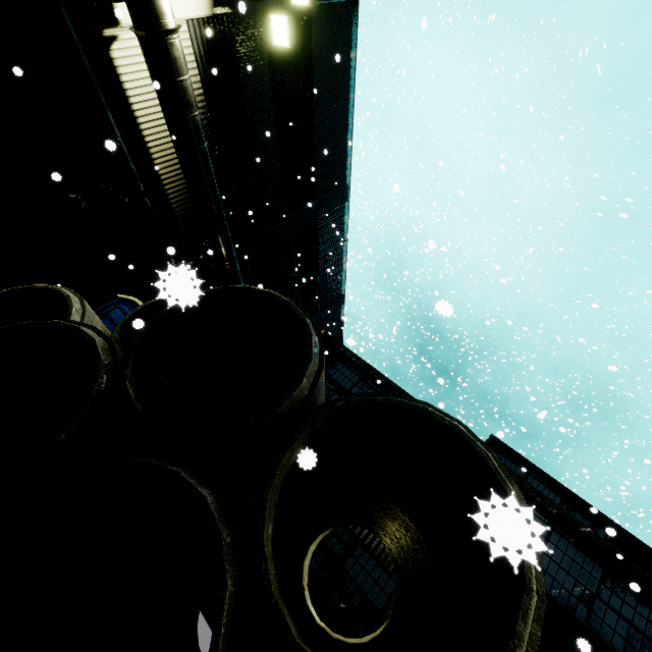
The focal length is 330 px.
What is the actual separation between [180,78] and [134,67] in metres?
1.57

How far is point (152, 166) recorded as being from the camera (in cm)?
1037

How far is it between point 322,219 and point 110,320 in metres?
12.2

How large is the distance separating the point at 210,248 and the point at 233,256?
93cm

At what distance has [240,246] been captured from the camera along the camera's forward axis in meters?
14.4

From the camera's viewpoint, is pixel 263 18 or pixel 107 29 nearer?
pixel 107 29

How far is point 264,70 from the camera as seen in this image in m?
11.3

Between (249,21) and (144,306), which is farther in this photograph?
(249,21)

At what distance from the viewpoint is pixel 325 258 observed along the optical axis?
1980 centimetres

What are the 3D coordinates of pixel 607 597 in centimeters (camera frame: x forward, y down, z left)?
(761, 634, -657)

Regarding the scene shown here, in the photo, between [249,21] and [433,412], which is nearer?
[433,412]

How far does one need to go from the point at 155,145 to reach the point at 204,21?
3680mm

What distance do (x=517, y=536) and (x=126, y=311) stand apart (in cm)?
948

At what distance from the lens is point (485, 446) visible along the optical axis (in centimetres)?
270

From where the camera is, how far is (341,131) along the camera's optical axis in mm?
15352

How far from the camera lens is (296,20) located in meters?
11.3

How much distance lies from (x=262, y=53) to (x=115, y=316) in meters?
9.84

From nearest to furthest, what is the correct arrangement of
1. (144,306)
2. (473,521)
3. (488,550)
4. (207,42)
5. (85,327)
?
(488,550) < (473,521) < (85,327) < (144,306) < (207,42)

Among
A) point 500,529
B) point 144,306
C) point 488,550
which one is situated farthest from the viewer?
point 144,306

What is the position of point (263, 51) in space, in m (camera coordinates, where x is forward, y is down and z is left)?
(10.94, -9.21, 2.10)

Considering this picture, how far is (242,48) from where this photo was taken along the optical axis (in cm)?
1045

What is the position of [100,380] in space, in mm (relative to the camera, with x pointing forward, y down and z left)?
(3045, 509, 2108)

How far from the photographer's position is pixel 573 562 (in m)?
8.04
